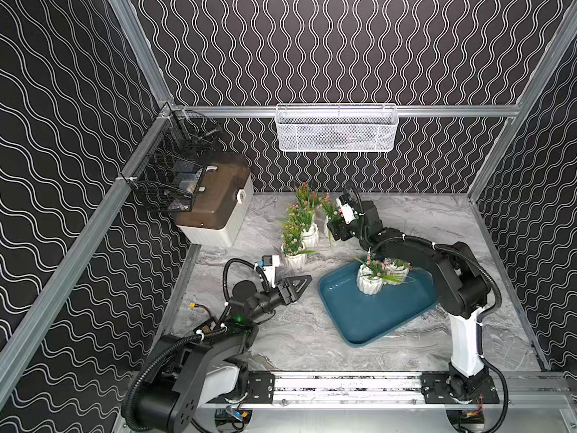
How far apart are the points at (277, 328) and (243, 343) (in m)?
0.236
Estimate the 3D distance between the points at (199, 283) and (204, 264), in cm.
7.0
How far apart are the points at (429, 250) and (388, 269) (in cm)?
31.5
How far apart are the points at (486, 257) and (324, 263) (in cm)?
60.0
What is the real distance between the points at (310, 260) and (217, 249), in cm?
35.8
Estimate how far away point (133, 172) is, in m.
0.731
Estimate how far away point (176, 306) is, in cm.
93.5
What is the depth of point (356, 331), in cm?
86.6
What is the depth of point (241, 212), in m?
1.080
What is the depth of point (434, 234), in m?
1.090
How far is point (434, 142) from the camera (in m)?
1.073
